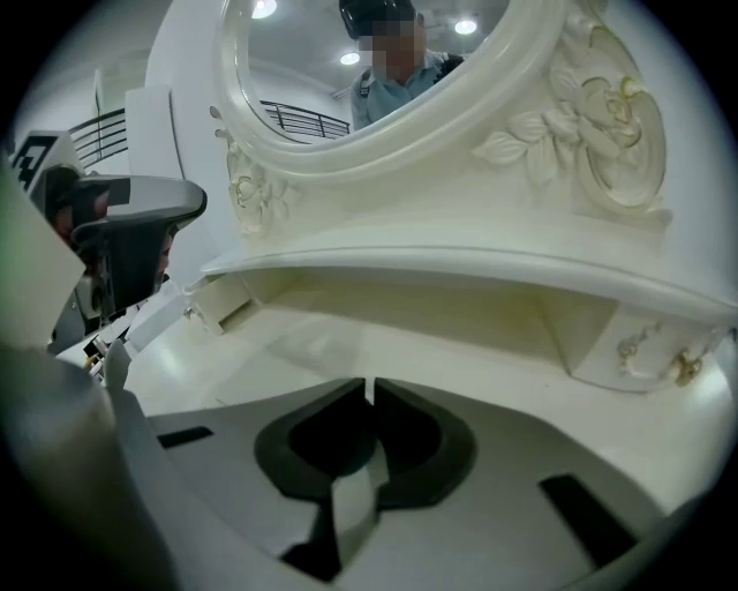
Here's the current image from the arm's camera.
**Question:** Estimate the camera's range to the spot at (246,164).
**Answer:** 22.5 cm.

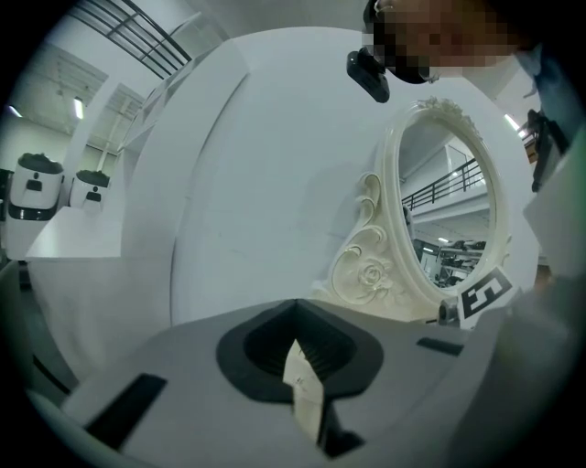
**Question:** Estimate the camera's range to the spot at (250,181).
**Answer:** 42.7 cm.

